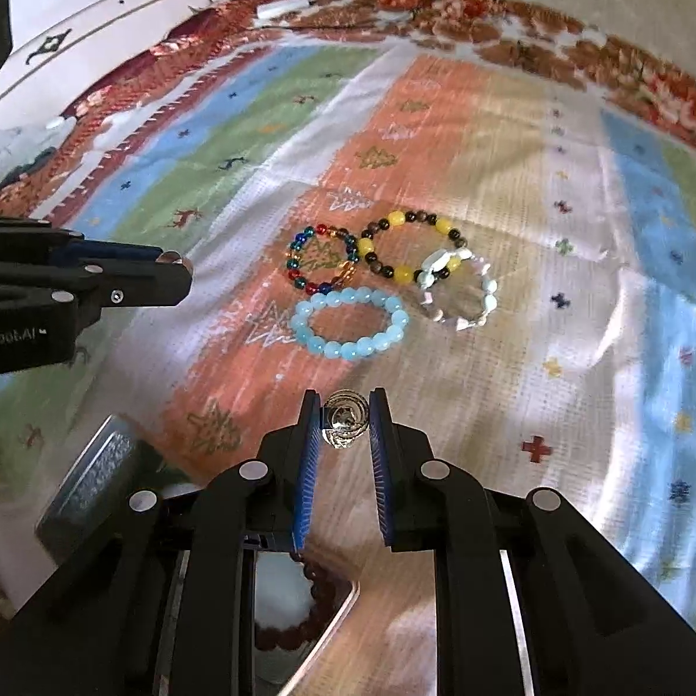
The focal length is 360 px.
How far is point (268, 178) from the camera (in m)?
0.336
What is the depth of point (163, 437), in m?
0.209
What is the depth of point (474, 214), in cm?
29.3
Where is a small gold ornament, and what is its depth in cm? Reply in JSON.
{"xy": [346, 420], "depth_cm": 12.2}
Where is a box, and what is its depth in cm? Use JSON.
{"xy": [99, 479], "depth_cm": 14.4}
